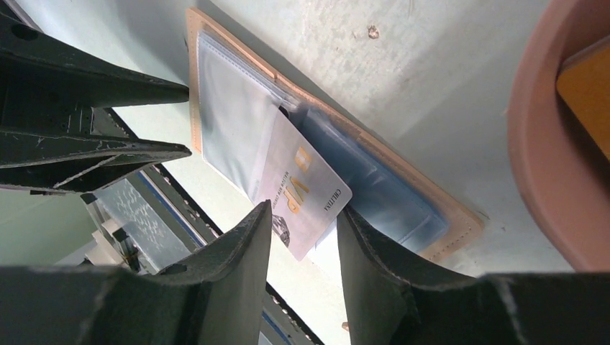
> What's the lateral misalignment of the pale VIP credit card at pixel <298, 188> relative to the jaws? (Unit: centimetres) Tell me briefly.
Estimate: 0.3cm to the left.
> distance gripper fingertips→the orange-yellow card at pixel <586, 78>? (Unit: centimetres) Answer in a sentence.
I estimate 11.2cm.
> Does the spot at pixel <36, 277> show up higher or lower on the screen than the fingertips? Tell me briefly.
In the shot, the spot at pixel <36, 277> appears lower than the fingertips.
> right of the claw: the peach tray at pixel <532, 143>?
yes
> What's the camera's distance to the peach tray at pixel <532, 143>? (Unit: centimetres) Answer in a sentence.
The peach tray at pixel <532, 143> sits about 5.0cm away.
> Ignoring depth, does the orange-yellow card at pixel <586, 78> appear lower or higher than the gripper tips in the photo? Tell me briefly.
In the photo, the orange-yellow card at pixel <586, 78> appears higher than the gripper tips.
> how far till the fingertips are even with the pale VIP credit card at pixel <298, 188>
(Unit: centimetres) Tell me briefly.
About 0.8cm, forward only.
